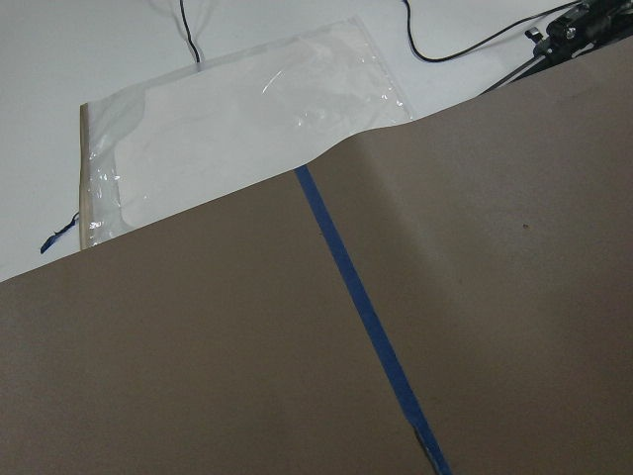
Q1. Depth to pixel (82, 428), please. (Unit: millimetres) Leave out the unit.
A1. 287

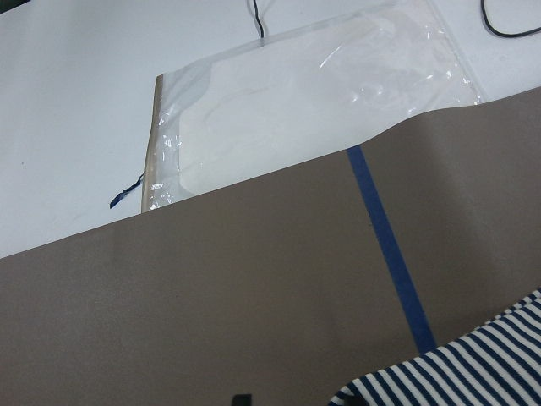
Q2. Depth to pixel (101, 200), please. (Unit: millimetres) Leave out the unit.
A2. 478

